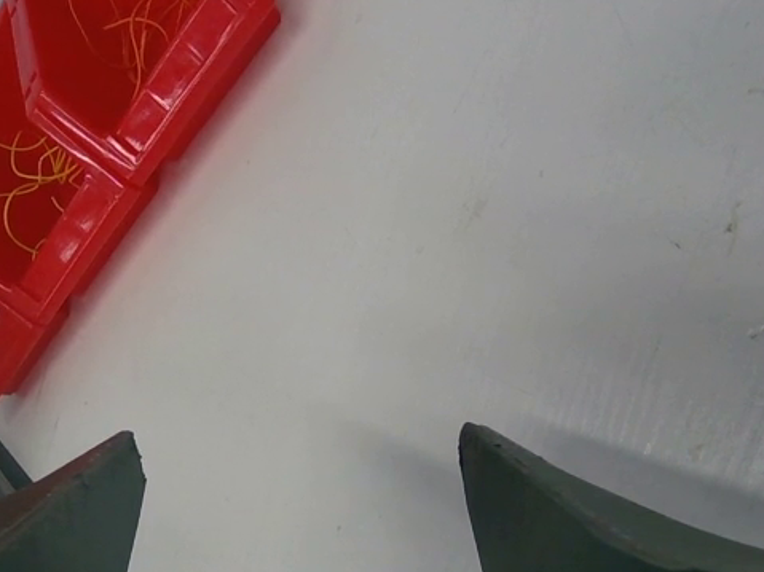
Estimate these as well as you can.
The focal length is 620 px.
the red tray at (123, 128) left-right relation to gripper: Left.
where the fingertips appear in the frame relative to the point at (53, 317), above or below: Below.
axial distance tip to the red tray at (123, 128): 21.6 cm.
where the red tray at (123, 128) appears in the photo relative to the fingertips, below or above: Above.
